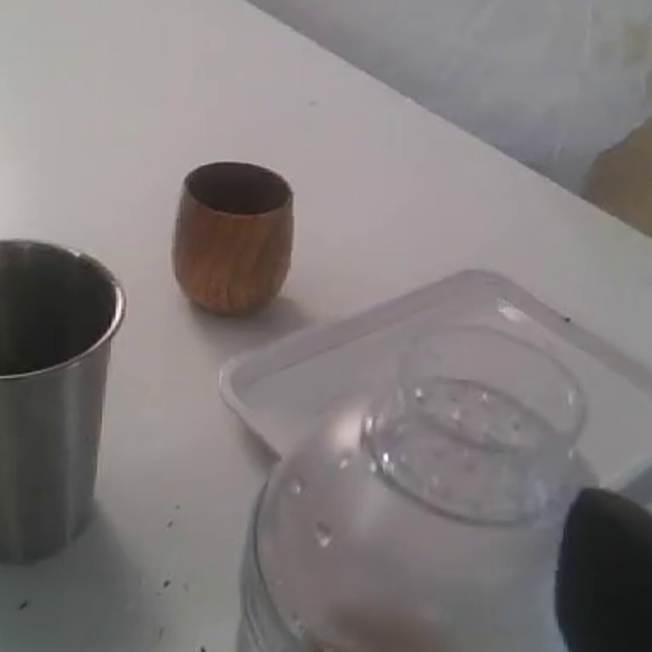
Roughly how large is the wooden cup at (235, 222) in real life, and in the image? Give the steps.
True span ≈ 9.5 cm
Opposite edges: (226, 314), (241, 163)
Span in pixels = √((241 − 226)² + (314 − 163)²) = 152 px
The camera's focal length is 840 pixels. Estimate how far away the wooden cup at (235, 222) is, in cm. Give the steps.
Distance = focal length × true span ÷ span in pixels = 840 × 9.5 ÷ 152 = 52.5 cm
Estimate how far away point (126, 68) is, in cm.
85.3
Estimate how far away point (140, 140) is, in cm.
72.8
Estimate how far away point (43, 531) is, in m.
0.37
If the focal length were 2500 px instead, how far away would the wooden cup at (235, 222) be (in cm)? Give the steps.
Distance = focal length × true span ÷ span in pixels = 2500 × 9.5 ÷ 152 = 156.2 cm
